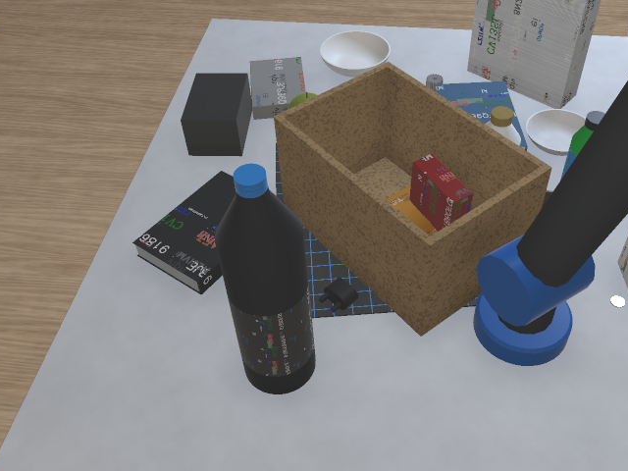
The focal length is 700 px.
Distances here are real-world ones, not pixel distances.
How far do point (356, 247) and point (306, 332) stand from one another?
168 millimetres

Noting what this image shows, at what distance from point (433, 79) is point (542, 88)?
186 mm

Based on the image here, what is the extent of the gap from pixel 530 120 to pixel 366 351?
1.660ft

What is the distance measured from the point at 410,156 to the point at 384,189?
6.4 cm

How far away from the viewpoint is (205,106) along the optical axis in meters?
1.113

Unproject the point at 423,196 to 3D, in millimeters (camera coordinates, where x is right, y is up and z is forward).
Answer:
(141, 50, 891)

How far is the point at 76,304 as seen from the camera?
37.19 inches

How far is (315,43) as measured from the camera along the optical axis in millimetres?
1361

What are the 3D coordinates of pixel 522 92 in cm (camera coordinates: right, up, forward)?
(36.6, 25.1, 121.1)

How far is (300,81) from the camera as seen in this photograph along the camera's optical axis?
122.6cm

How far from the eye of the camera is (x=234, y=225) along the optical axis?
658 millimetres

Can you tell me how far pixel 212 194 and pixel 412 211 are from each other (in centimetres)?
30.3

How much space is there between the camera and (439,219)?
87.9 cm

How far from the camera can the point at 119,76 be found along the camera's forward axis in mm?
2814

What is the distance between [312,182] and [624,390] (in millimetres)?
460

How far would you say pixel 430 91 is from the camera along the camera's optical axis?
943 millimetres

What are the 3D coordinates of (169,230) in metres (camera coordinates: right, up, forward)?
(-0.203, 0.008, 0.989)

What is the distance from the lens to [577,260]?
0.699m
